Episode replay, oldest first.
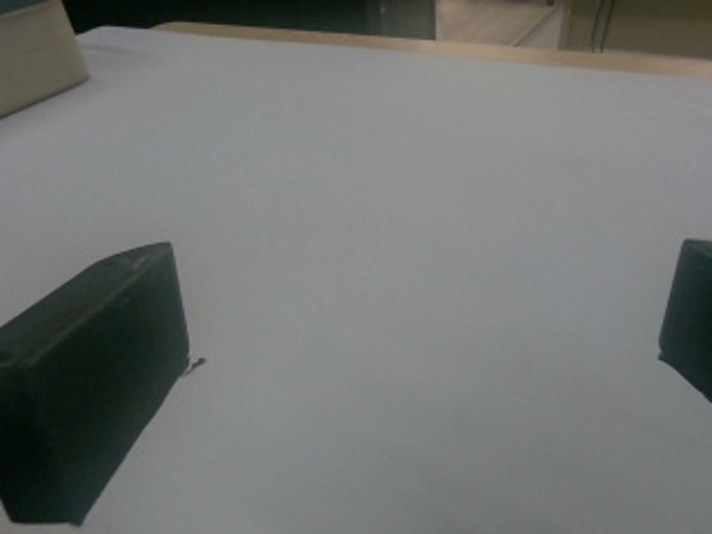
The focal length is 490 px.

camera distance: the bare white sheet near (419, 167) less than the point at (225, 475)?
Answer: no
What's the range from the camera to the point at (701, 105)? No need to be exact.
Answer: About 32 centimetres.
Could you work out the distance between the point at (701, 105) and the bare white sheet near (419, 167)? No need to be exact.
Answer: Just about 21 centimetres.
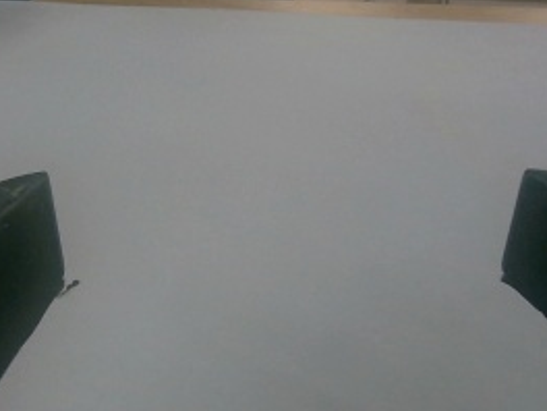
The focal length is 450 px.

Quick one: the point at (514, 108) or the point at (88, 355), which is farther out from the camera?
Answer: The point at (514, 108), I'd say.
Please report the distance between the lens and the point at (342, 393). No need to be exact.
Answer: About 16 centimetres.
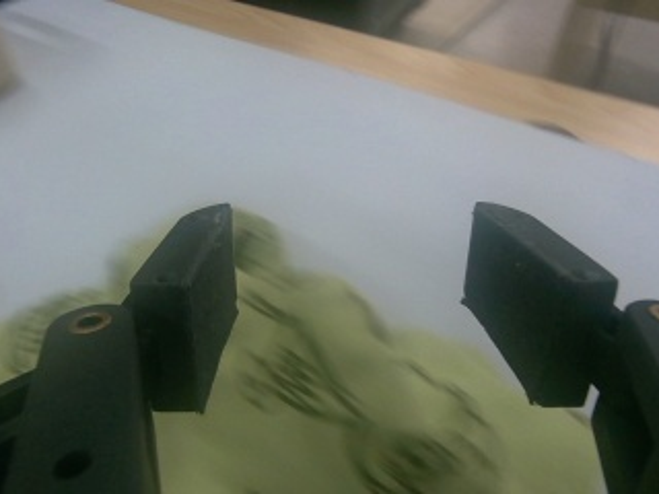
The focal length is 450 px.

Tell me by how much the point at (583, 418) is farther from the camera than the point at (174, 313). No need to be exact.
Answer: Around 10 centimetres deeper.
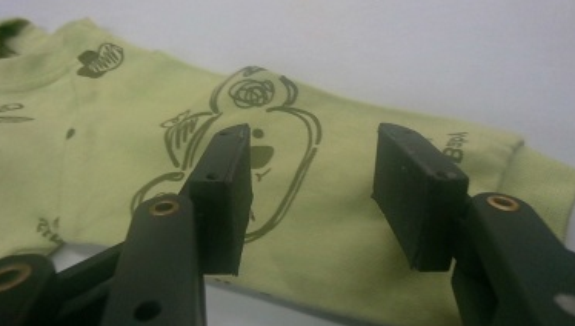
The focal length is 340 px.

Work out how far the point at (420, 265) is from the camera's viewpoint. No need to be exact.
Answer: The point at (420, 265) sits about 8 centimetres away.
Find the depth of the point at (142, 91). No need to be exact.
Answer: Depth: 18 centimetres.
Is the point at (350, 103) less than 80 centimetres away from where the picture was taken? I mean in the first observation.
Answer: yes
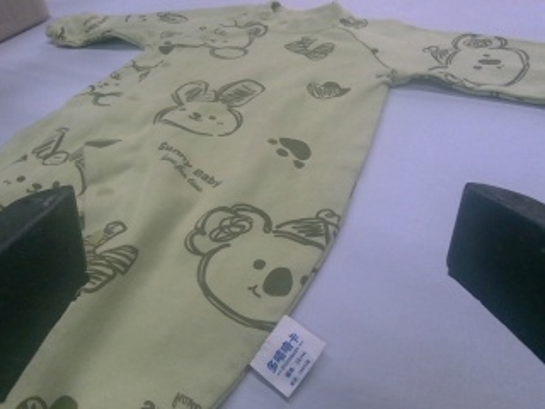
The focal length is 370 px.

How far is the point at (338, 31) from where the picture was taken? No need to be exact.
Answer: About 36 centimetres.
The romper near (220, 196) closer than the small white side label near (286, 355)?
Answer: no
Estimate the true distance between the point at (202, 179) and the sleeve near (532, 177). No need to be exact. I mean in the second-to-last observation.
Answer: roughly 11 centimetres
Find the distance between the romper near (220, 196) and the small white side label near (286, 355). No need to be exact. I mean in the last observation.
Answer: ~10 centimetres
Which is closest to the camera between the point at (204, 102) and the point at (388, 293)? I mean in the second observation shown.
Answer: The point at (388, 293) is nearer.
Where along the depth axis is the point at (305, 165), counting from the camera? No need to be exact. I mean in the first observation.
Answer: That's 32 centimetres.
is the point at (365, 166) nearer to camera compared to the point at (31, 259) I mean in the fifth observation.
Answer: no
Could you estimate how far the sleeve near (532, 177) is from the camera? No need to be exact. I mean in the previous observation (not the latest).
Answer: It's roughly 11 centimetres from the lens.
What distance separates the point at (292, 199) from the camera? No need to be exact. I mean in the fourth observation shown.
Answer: Maybe 13 centimetres.
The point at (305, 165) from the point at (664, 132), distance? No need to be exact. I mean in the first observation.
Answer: I'd say 23 centimetres.
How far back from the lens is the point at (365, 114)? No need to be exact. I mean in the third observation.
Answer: Maybe 32 centimetres.
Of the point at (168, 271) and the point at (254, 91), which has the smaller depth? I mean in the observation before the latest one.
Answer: Looks like the point at (168, 271).
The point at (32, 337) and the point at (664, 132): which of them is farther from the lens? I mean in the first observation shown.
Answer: The point at (664, 132) is further.
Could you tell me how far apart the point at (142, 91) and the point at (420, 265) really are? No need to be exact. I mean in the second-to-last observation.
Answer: 16 centimetres or so.
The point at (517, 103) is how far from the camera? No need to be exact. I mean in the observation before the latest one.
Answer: About 14 centimetres.
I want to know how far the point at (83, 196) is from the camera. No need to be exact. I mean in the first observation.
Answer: 32 centimetres, roughly.
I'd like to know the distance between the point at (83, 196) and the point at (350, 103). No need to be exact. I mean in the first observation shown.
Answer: I get 20 centimetres.
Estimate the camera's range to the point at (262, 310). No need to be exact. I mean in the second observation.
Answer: 19 centimetres or so.
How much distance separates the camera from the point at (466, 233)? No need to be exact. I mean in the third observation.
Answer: 24 centimetres from the camera.
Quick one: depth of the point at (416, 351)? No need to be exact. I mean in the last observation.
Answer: The camera is 15 centimetres from the point at (416, 351).
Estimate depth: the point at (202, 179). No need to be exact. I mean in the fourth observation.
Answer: It's about 8 centimetres away.
